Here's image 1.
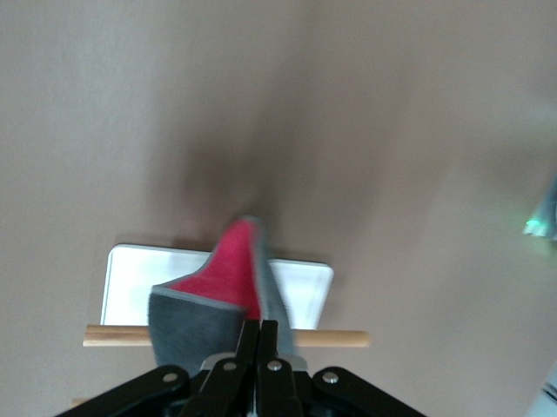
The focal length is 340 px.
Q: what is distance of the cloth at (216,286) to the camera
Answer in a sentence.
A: The camera is separated from the cloth at (216,286) by 21.1 cm.
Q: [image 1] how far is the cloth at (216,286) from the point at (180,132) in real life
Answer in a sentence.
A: The distance from the point at (180,132) to the cloth at (216,286) is 16.7 cm.
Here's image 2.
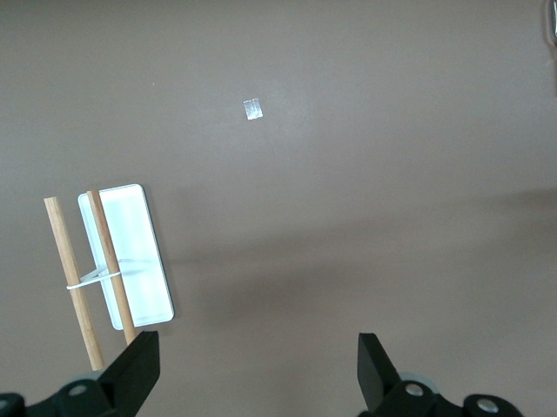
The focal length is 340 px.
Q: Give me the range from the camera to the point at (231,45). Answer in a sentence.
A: From where the picture was taken, the point at (231,45) is about 53.5 cm away.
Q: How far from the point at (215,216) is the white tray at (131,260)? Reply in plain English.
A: Straight-line distance, the white tray at (131,260) to the point at (215,216): 16.1 cm.
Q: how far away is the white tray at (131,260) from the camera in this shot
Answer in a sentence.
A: The white tray at (131,260) lies at roughly 56.9 cm from the camera.
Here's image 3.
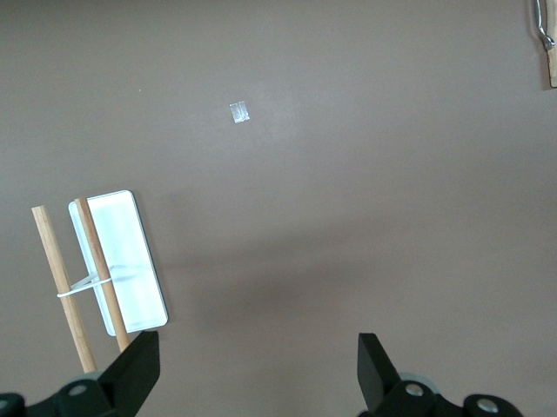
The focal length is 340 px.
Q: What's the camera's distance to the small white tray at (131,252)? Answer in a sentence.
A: By my estimate, the small white tray at (131,252) is 56.8 cm from the camera.
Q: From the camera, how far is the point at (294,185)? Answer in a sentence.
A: The point at (294,185) sits 56.7 cm from the camera.
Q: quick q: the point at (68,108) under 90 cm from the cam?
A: yes
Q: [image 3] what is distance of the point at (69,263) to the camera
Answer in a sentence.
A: Measured from the camera, the point at (69,263) is 57.3 cm away.
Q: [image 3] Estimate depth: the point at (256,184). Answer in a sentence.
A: The z-distance from the camera to the point at (256,184) is 56.5 cm.
